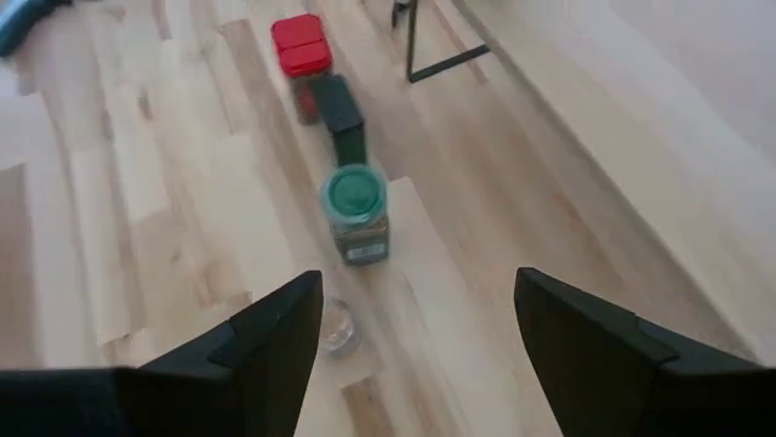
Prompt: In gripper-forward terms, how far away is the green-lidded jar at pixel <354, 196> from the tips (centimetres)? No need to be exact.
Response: 16 centimetres

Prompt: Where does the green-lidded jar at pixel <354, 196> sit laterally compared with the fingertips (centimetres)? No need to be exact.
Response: left 3 centimetres

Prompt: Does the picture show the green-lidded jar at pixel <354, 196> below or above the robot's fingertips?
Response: above

